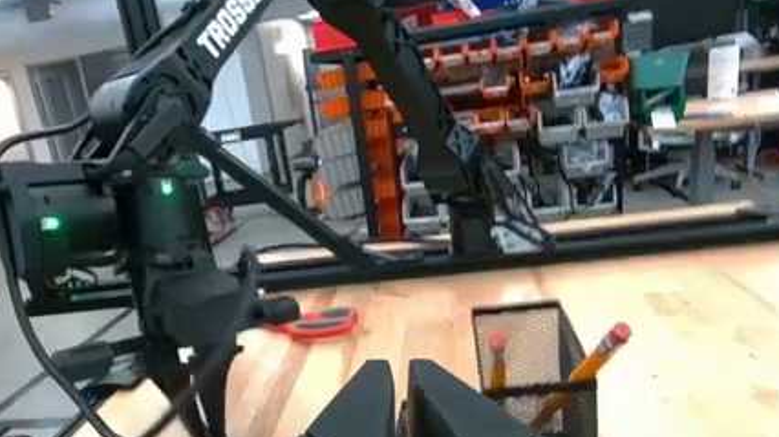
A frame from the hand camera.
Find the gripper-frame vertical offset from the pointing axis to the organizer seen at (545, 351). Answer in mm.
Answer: Go 105 mm down.
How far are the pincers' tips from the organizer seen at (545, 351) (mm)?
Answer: Something like 264 mm.
